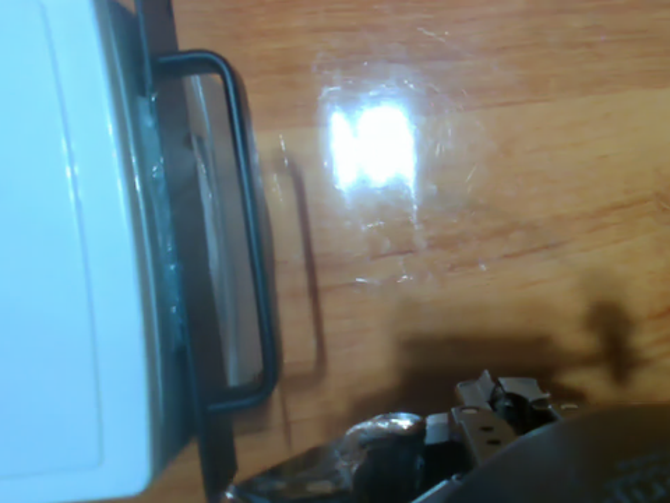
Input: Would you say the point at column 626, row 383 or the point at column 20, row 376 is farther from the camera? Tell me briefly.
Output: The point at column 626, row 383 is more distant.
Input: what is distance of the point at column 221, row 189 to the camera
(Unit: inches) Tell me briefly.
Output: The point at column 221, row 189 sits about 11.1 inches away.
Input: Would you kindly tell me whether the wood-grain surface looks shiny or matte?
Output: Shiny
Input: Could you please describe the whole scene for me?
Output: A pale, bluish-white object with a dark bar-shaped handle on its side fills the left of the view, next to a wood-grain surface. A bright light reflects off the wood, and shadows fall across it. Part of a dark and metallic gripper shows along the bottom edge.
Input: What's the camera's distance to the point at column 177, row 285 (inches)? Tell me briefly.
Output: About 9.2 inches from the camera.
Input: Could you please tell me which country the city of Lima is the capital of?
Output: Peru
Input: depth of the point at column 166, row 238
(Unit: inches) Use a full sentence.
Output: The camera is 9.0 inches from the point at column 166, row 238.
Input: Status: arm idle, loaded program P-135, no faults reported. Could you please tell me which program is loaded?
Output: P-135
